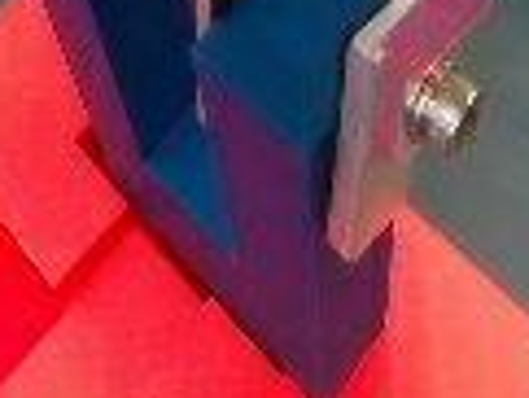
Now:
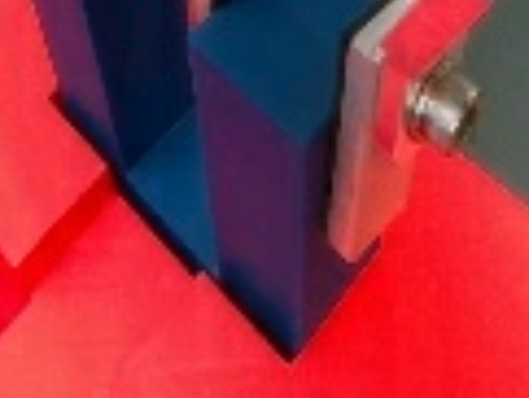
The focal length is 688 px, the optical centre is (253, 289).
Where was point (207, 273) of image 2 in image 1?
[213, 296]
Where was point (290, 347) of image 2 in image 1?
[282, 362]
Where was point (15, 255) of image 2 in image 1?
[52, 277]
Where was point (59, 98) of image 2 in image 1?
[83, 140]
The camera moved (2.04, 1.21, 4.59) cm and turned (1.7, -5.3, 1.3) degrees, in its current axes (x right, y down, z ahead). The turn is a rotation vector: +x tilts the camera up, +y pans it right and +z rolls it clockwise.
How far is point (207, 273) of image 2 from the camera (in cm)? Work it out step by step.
Same point in image 1: (213, 296)
Lens distortion: small
Without the rotation = (213, 296) rotated by (-1.7, 5.3, -1.3) degrees = (277, 317)
Shift in x = 277 - 207 = 70 px
Pixels from centre = 277 - 253 = 24 px
Depth = (focal length * move right - pixels from centre * move ahead) / shift = (688 * 2.04 - 24 * 4.59) / 70 = (1403.52 - 110.16) / 70 = 1293.36 / 70 = 18.5 cm
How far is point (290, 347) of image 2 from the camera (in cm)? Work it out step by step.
Same point in image 1: (282, 362)
Lens distortion: small, but non-square pixels can throw off triangulation
Depth by eye ≈ 16.5 cm
